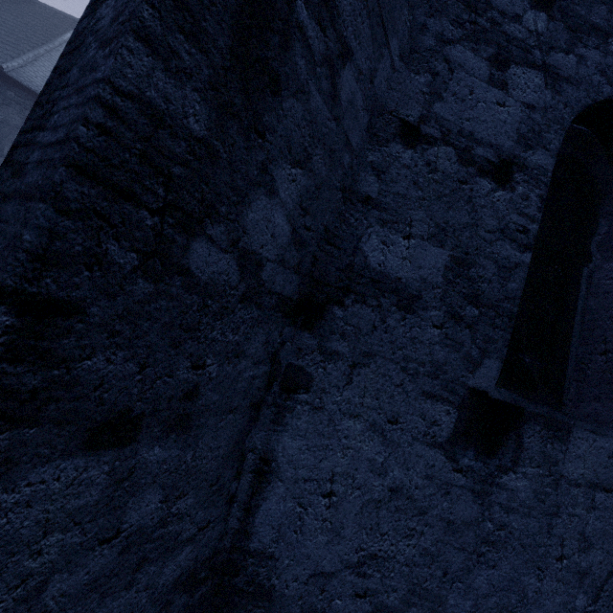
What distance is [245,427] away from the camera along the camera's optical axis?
1.75 metres

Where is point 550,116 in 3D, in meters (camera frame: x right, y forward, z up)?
(1.91, 2.41, 1.49)

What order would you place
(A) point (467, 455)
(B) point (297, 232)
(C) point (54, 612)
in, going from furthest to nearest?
(A) point (467, 455), (B) point (297, 232), (C) point (54, 612)

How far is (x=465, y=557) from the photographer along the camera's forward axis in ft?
6.78

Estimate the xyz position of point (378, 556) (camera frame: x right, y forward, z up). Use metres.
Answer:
(0.47, 1.97, -1.61)

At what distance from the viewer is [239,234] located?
1.37m

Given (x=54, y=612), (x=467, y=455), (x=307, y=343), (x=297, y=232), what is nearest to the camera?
(x=54, y=612)

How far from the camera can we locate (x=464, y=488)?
2096 mm

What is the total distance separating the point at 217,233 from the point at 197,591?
192 centimetres

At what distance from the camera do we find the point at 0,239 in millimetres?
840

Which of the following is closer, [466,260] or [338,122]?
[338,122]

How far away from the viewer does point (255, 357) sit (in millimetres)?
1674

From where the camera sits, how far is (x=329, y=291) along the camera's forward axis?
2.03 metres

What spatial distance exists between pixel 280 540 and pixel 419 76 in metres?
3.29

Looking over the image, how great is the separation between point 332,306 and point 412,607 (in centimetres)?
202

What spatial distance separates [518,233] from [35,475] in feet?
9.69

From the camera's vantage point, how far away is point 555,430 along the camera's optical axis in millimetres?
2240

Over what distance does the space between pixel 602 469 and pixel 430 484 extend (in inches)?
55.0

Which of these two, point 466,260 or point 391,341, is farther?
point 466,260

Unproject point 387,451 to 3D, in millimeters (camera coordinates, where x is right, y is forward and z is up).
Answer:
(534, 2023, -958)

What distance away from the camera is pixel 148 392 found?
45.4 inches

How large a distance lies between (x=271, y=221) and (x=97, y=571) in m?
1.60

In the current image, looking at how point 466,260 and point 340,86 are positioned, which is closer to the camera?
point 340,86
